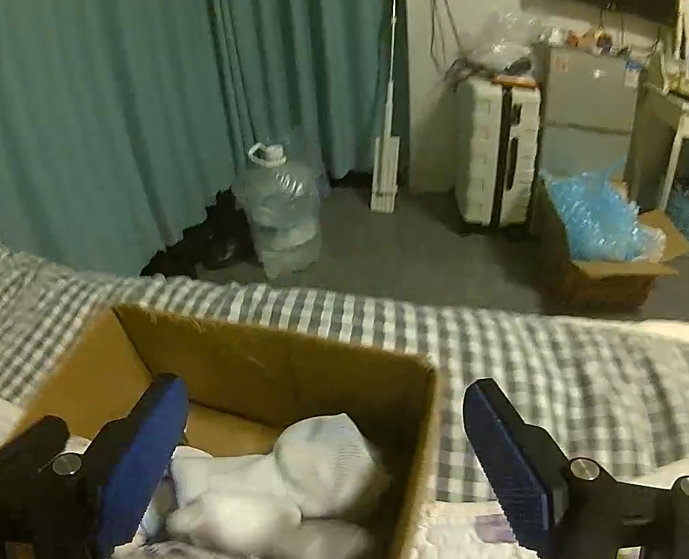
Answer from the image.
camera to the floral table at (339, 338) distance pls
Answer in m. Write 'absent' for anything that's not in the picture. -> absent
Distance of pixel (646, 135) from the lens, in m? -> Looking through the camera, pixel (646, 135) is about 1.42 m away.
need distance pixel (547, 227) to the white suitcase at (495, 151)
Answer in m. Write 'absent' for anything that's not in the picture. -> The distance of pixel (547, 227) from the white suitcase at (495, 151) is about 0.33 m.
From where this photo was taken, how far away is the grey checked sheet at (533, 349), in m? Write 'absent' for anything that's not in the picture. -> Measured from the camera, the grey checked sheet at (533, 349) is 0.33 m away.
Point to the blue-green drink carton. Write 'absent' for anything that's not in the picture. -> absent
